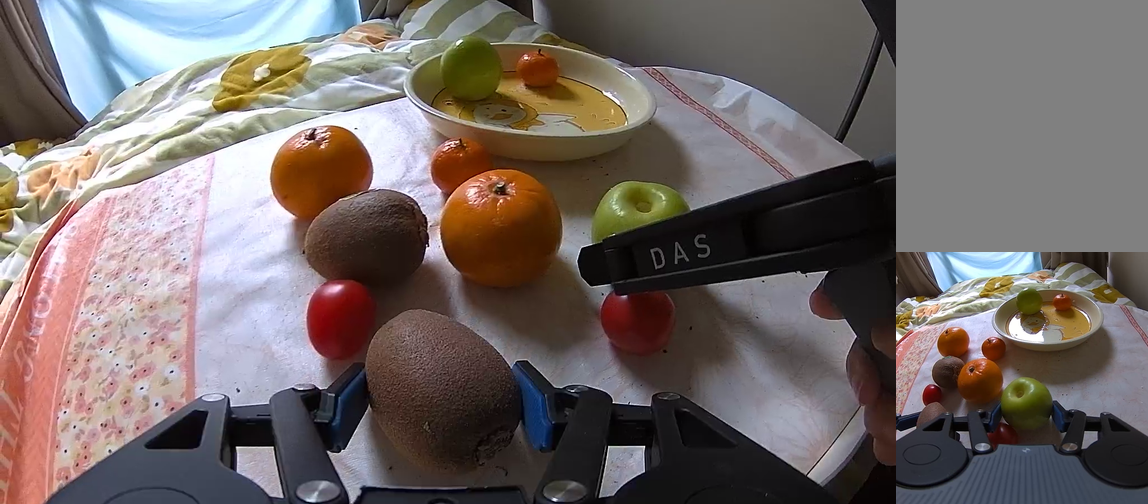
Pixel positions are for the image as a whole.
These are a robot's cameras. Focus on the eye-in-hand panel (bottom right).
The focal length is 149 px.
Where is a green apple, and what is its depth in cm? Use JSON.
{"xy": [1026, 402], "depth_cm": 11.5}
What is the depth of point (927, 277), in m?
1.08
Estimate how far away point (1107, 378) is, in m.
0.18
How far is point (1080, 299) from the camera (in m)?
0.27
